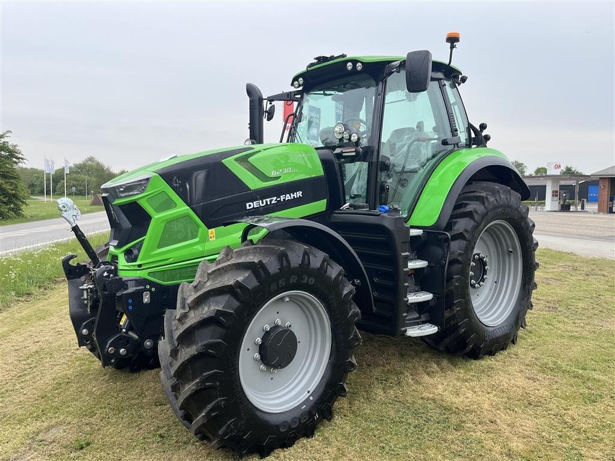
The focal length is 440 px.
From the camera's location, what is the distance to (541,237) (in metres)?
13.7

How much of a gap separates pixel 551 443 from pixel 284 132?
3514mm

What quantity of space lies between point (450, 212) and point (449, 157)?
0.63 metres

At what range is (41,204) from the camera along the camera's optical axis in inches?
1697

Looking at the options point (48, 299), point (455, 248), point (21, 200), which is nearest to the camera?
point (455, 248)

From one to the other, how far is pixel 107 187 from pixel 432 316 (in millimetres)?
2754

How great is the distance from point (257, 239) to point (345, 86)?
6.45ft

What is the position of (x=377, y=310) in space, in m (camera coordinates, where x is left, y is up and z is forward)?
(-0.54, -0.62, 3.37)

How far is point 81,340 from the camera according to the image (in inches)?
127

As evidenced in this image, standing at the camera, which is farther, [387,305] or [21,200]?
[21,200]

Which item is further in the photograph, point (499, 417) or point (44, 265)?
point (44, 265)

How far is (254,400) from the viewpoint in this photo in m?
2.60

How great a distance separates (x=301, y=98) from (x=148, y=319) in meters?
2.57

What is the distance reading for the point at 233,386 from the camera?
243 cm

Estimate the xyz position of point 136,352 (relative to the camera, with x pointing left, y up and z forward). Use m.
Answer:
(1.17, -0.84, 2.98)

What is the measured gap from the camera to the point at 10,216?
920 inches

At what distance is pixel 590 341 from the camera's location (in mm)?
4262

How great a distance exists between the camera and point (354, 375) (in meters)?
3.57

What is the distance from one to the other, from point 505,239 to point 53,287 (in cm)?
667

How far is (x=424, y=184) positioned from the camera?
3.84 meters

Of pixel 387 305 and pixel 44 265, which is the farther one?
pixel 44 265

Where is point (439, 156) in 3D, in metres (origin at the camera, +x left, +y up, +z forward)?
(-1.23, 0.69, 4.06)

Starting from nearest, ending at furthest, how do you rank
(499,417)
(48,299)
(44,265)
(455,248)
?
(499,417) → (455,248) → (48,299) → (44,265)
